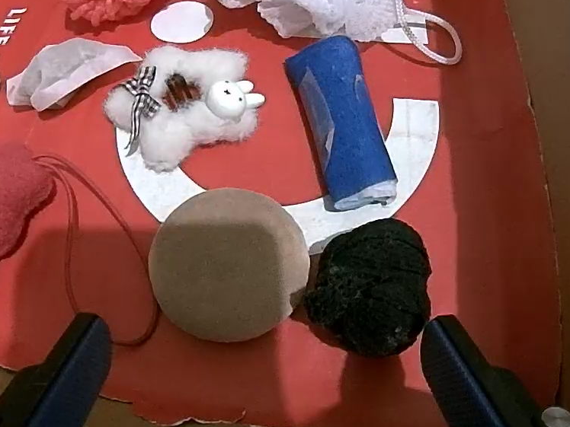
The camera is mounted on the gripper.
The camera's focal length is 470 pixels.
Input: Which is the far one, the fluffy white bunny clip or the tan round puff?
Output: the fluffy white bunny clip
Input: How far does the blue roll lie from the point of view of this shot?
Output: 16.9 centimetres
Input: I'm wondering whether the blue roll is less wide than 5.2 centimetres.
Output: yes
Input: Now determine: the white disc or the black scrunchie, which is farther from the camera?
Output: the white disc
